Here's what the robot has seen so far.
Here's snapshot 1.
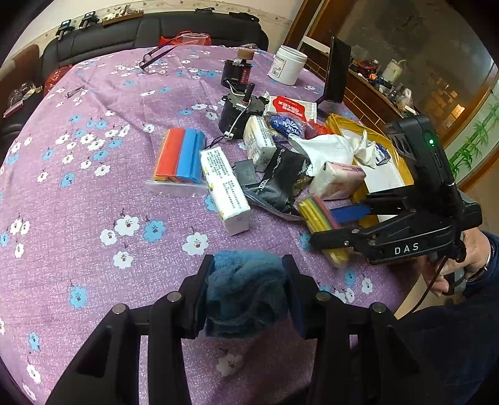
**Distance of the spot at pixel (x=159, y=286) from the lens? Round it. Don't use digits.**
fourteen centimetres

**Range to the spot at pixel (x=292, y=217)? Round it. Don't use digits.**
twenty-one centimetres

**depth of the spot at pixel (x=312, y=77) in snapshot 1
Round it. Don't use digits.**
fifty-two centimetres

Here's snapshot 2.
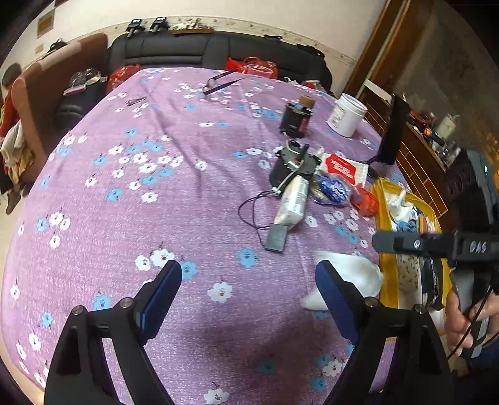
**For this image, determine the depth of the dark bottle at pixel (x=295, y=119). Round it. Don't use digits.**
thirty-four centimetres

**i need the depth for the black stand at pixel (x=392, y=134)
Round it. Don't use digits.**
thirty centimetres

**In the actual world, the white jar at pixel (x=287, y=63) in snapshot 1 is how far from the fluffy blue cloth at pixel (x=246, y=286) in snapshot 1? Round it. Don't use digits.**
fifty-three centimetres

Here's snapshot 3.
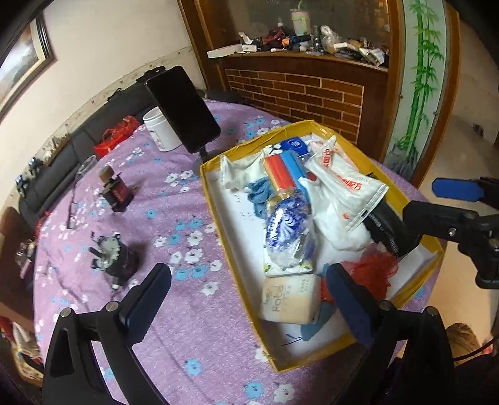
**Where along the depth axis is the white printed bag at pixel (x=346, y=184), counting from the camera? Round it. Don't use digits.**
twenty centimetres

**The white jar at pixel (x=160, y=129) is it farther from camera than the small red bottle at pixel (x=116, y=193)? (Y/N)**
Y

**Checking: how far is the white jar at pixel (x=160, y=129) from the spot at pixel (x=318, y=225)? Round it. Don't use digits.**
thirty-nine centimetres

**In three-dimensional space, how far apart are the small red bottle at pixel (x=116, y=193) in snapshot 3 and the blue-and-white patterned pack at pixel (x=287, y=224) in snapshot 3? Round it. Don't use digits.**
thirty-three centimetres

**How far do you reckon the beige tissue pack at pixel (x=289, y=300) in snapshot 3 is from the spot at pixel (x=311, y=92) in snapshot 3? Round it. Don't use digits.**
ninety-four centimetres

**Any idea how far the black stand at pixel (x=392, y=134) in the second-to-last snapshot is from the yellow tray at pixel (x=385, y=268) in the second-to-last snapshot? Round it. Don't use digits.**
twenty-seven centimetres

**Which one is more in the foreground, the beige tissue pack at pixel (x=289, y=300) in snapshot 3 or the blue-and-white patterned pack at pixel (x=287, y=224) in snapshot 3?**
the beige tissue pack

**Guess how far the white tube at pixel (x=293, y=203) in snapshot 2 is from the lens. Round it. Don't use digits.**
twenty-two centimetres

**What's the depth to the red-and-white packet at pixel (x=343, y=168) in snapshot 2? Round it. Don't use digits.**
thirty-two centimetres

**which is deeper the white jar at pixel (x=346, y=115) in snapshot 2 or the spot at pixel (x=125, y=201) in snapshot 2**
the white jar at pixel (x=346, y=115) in snapshot 2

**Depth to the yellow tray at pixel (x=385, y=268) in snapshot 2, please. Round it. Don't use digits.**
twenty-three centimetres

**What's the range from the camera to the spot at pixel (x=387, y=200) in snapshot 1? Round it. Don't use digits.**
seventeen centimetres

